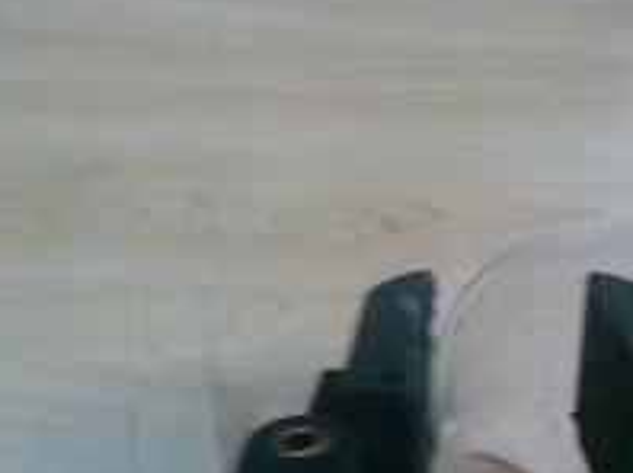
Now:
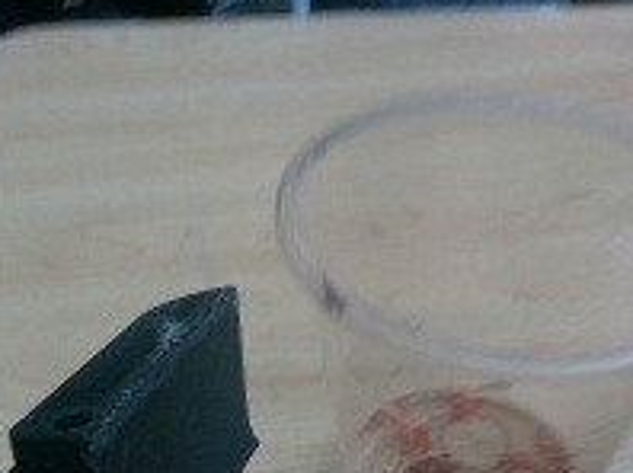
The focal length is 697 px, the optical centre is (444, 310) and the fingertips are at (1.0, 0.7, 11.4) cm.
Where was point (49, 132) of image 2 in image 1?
[36, 34]
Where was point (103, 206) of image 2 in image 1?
[103, 148]
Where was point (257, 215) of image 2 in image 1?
[270, 188]
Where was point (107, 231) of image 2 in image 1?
[107, 183]
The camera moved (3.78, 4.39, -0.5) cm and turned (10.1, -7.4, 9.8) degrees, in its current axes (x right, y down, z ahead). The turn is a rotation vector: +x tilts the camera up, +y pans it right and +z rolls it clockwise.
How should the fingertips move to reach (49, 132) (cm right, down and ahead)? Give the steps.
Match in image 1: (36, 34)
Lens distortion: small
Without the rotation = (36, 34) rotated by (-10.1, 7.4, -9.8) degrees = (137, 238)
Shift in y = 238 - 132 = 106 px
Pixels from centre = 238 - 310 = -72 px
Depth = (focal length * move down - pixels from centre * move ahead) / shift = (697 * 4.39 - (-72) * (-0.5)) / 106 = (3059.83 - 36) / 106 = 3023.83 / 106 = 28.5 cm
Right of the camera ~ -16.3 cm
Down from the camera ~ -7.4 cm
From the fingertips = (right, down, depth) - fingertips = (-16.3, -7.4, 28.5) - (1.0, 0.7, 11.4) = (-17.3, -8.1, 17.1) cm
Between the fingers? no
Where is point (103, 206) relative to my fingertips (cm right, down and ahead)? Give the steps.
Match in image 1: (103, 148)
Lens distortion: small
Without the rotation = (103, 148) rotated by (-10.1, 7.4, -9.8) degrees = (203, 327)
Shift in y = 327 - 206 = 121 px
Pixels from centre = 327 - 310 = 17 px
Depth = (focal length * move down - pixels from centre * move ahead) / shift = (697 * 4.39 - 17 * (-0.5)) / 121 = (3059.83 - (-8.5)) / 121 = 3068.33 / 121 = 25.4 cm
Right of the camera = (x - centre x) * depth / focal length = (103 - 444) * 25.4 / 697 = -12.4 cm
Down from the camera = (y - centre y) * depth / focal length = (206 - 310) * 25.4 / 697 = -3.8 cm
From the fingertips = (right, down, depth) - fingertips = (-12.4, -3.8, 25.4) - (1.0, 0.7, 11.4) = (-13.4, -4.5, 14.0) cm
Between the fingers? no
